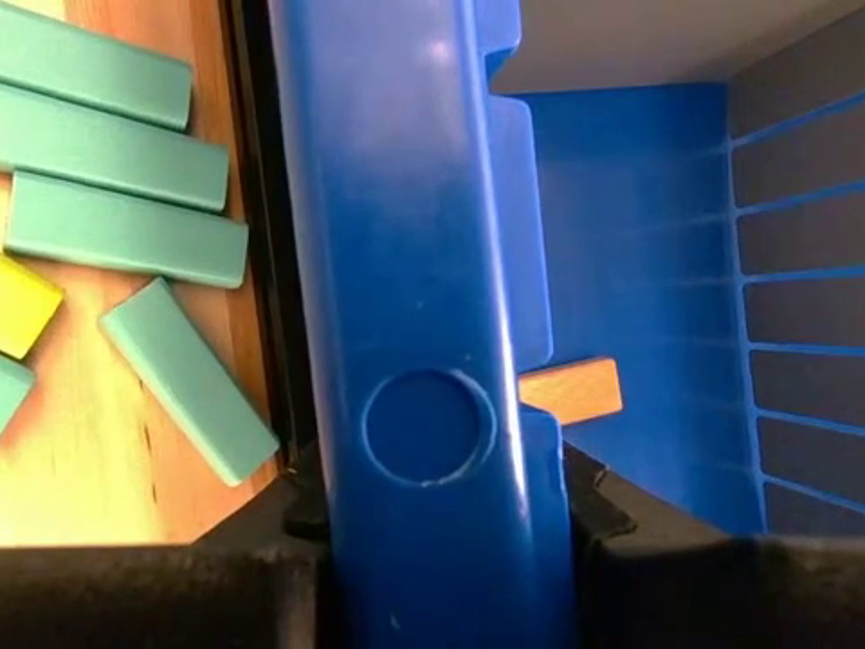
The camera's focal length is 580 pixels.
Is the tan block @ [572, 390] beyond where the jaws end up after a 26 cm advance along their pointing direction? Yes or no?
no
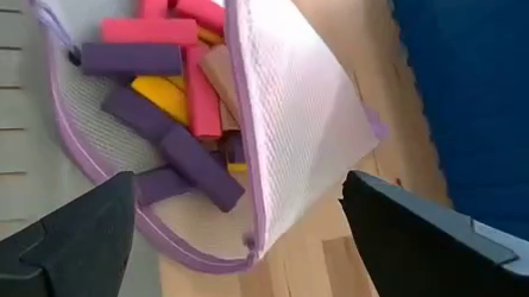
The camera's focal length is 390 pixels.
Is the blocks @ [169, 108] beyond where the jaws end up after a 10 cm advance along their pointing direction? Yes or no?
yes
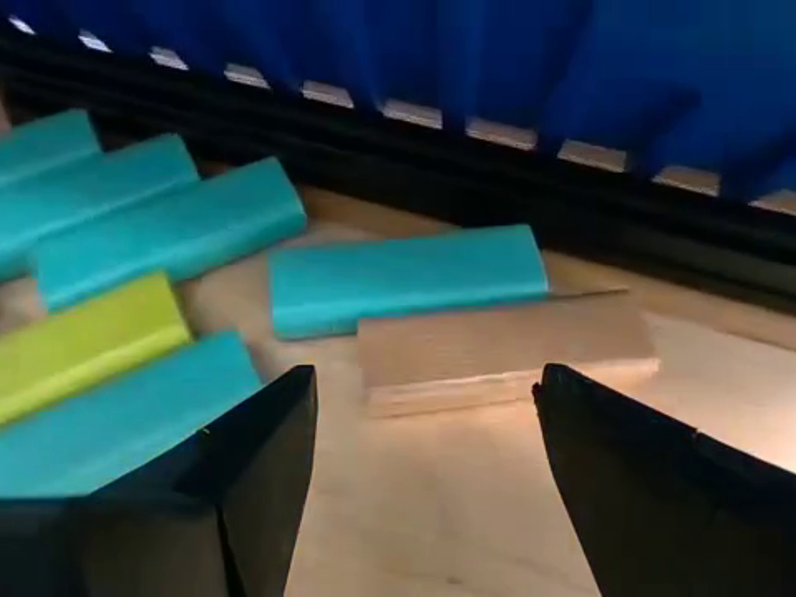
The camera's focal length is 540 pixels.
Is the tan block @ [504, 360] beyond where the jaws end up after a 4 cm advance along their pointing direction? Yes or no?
no
